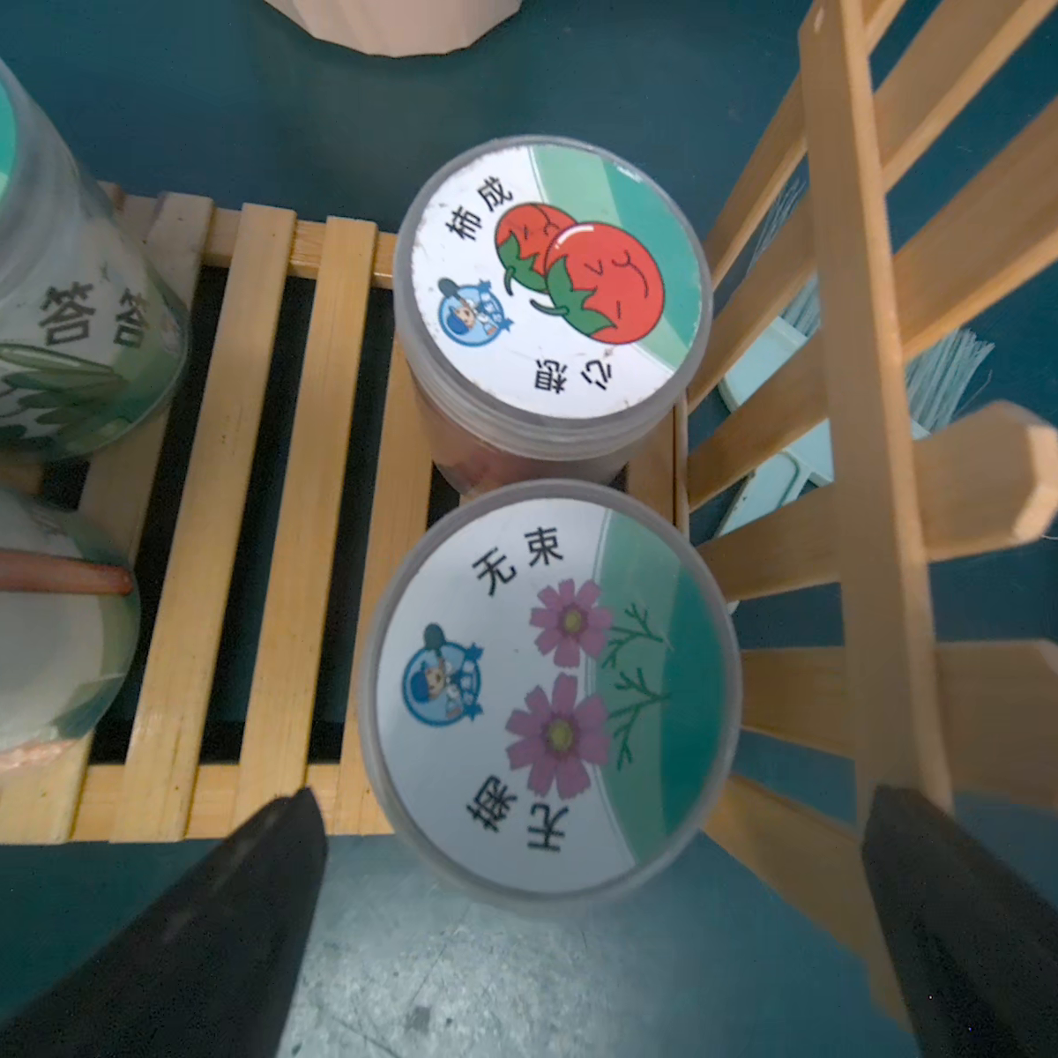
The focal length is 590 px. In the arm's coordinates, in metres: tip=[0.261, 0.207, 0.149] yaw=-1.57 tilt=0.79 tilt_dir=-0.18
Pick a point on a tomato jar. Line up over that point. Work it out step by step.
Tomato jar: at (548, 258)
Going straight down, the gripper lands at: (568, 808)
Offset right in the image ≈ -0.007 m
Offset up in the image ≈ 0.123 m
Image right, in the arm's axes = (cos(yaw), sin(yaw)) = (cos(-1.57), sin(-1.57)) = (0.001, -1.000)
Image up, in the arm's axes = (-sin(yaw), cos(yaw)) = (1.000, 0.001)
Move = offset right * image right + offset up * image up = -0.007 * (0.001, -1.000) + 0.123 * (1.000, 0.001) = (0.123, 0.007) m
Target = tip + move = (0.261, 0.207) + (0.123, 0.007) = (0.384, 0.214) m
Length of the move = sqrt(0.123^2 + 0.007^2) = 0.123 m
Lined up before the move (within 0.02 m)? 0.123 >= 0.02, so no
